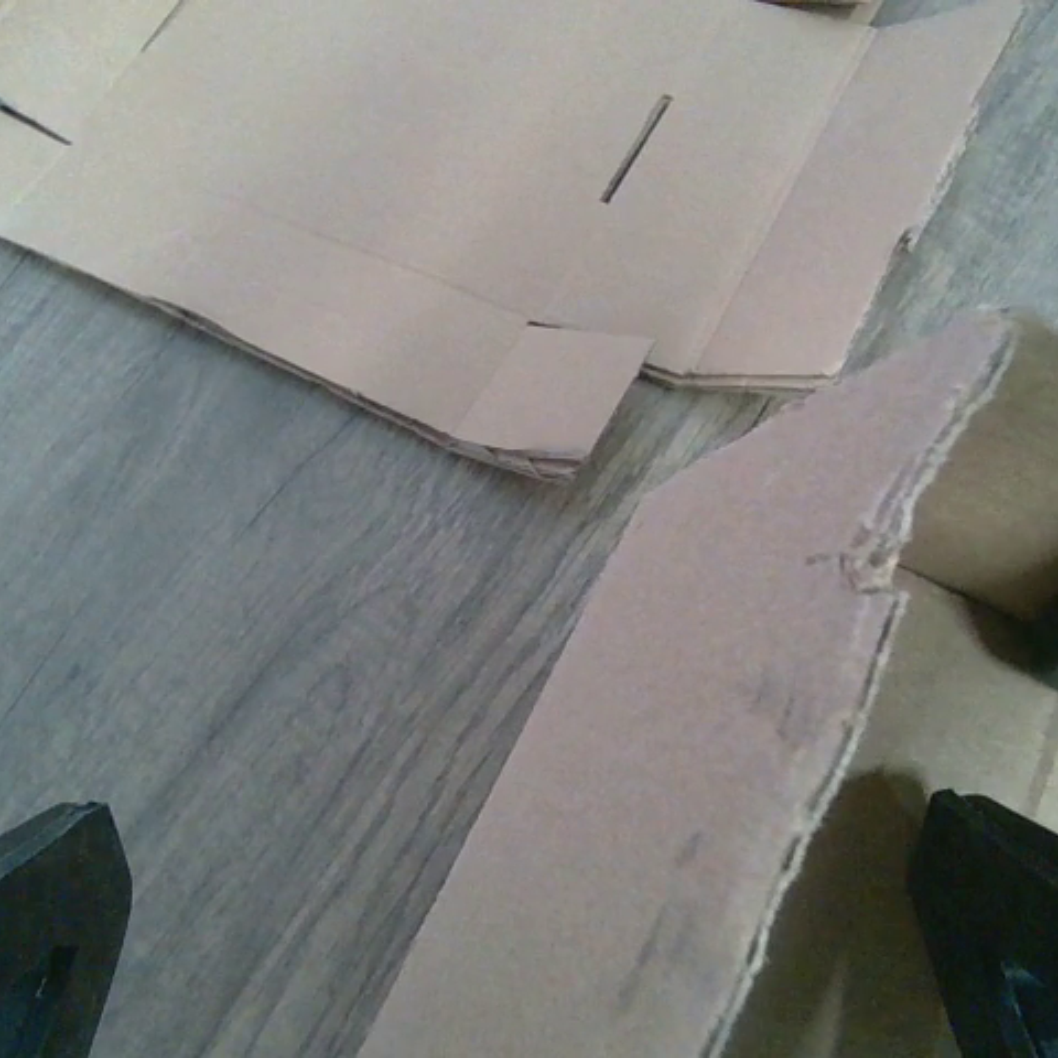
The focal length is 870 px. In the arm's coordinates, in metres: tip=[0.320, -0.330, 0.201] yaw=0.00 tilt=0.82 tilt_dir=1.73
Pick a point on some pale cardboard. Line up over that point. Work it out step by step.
Pale cardboard: pixel (358, 186)
Where the gripper would land: (624, 861)
Offset right in the image ≈ -0.098 m
Offset up in the image ≈ 0.274 m
Image right, in the arm's axes = (cos(yaw), sin(yaw)) = (cos(0.00), sin(0.00)) = (1.000, 0.000)
Image up, in the arm's axes = (-sin(yaw), cos(yaw)) = (0.000, 1.000)
Move = offset right * image right + offset up * image up = -0.098 * (1.000, 0.000) + 0.274 * (0.000, 1.000) = (-0.098, 0.274) m
Target = tip + move = (0.320, -0.330) + (-0.098, 0.274) = (0.222, -0.056) m
Length of the move = sqrt((-0.098)^2 + 0.274^2) = 0.291 m
Lined up to begin with (within 0.02 m)? 0.291 >= 0.02, so no
